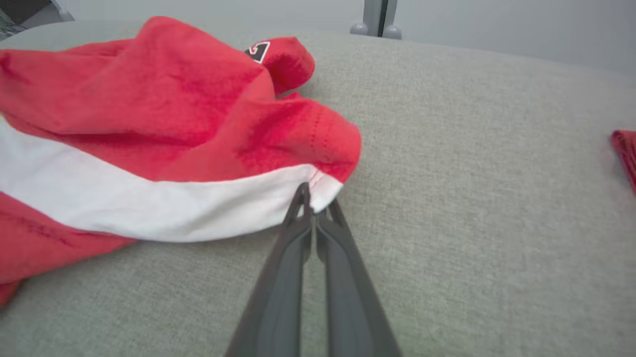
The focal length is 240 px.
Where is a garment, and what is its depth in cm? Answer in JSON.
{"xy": [157, 150], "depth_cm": 12.6}
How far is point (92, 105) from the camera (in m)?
0.121
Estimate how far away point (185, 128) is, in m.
0.122
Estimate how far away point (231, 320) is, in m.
0.115
